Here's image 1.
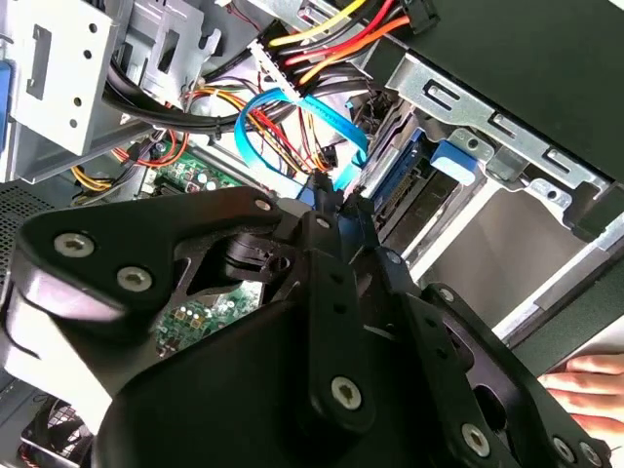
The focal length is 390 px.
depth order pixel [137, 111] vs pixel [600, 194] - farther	Pixel [137, 111].
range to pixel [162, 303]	6.9 centimeters.
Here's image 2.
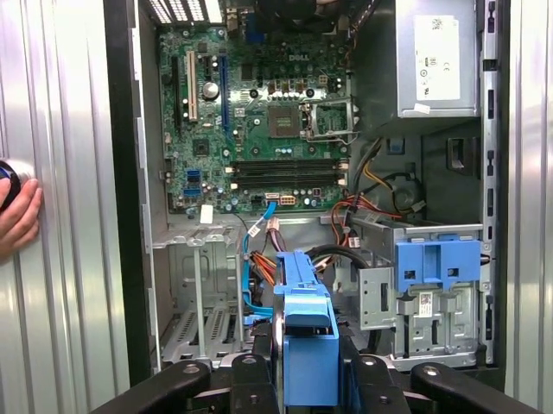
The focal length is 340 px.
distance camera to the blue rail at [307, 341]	12.6 centimeters.
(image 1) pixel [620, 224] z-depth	13.5 centimeters.
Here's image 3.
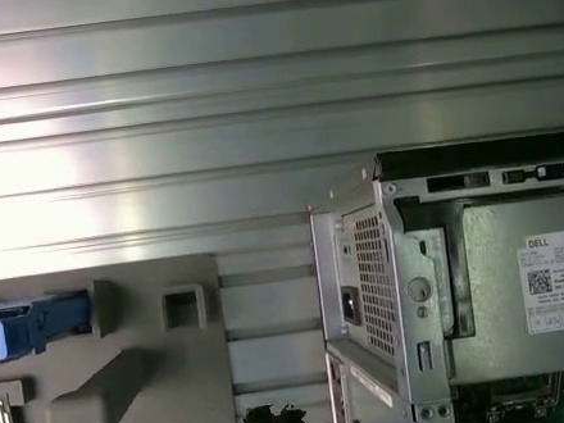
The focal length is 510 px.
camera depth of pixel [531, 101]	40.4 centimeters.
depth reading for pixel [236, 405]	35.5 centimeters.
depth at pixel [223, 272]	36.6 centimeters.
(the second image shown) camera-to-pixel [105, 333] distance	47.0 centimeters.
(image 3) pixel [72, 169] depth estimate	36.1 centimeters.
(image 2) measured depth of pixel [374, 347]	34.4 centimeters.
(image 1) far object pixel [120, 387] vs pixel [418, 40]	Pixel [418, 40].
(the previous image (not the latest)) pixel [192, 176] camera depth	44.3 centimeters.
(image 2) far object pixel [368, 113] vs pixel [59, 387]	Pixel [59, 387].
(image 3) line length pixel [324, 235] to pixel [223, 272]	7.8 centimeters.
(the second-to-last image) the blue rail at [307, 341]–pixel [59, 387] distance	50.6 centimeters.
